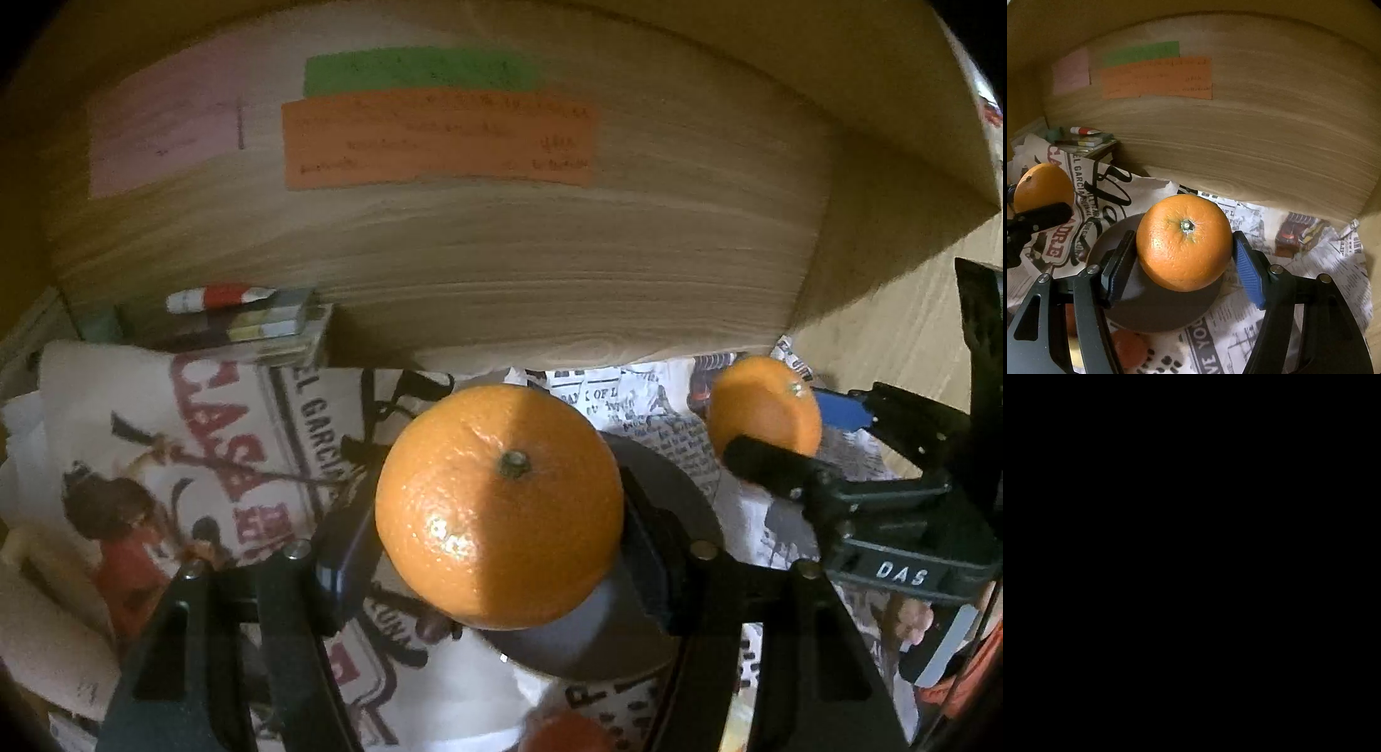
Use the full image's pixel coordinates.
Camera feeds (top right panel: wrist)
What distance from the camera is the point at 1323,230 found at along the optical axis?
27.0cm

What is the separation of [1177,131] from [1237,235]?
216 mm

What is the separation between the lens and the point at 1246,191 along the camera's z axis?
29.8 cm

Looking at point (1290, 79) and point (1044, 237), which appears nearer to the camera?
point (1290, 79)

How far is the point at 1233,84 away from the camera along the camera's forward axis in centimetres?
20.7

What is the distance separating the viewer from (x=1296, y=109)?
0.196 meters

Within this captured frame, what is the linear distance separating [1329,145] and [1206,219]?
0.233 metres

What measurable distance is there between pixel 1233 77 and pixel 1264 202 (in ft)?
0.683

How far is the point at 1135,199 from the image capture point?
0.297m

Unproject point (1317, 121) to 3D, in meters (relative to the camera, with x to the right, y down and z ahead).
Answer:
(0.173, -0.091, 0.191)

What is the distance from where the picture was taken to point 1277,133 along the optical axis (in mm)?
226

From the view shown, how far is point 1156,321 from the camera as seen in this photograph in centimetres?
15.6

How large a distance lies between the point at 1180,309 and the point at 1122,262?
0.142 metres

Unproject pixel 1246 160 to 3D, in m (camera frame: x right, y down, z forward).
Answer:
(0.082, -0.041, 0.268)

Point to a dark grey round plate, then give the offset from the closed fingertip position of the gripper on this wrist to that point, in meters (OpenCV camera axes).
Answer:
(1156,311), offset (-0.035, 0.108, 0.041)

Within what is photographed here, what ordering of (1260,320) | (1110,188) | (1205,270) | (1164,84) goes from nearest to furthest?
(1205,270) < (1260,320) < (1164,84) < (1110,188)

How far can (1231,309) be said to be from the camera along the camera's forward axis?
0.185 m

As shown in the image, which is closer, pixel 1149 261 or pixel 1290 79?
pixel 1149 261
